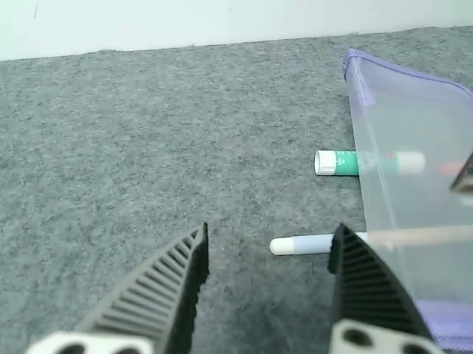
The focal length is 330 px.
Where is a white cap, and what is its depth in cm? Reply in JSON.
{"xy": [326, 158], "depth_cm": 26.4}
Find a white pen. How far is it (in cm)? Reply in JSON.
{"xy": [311, 243], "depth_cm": 22.2}
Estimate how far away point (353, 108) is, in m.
0.33
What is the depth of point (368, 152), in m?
0.28
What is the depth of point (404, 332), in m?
0.07
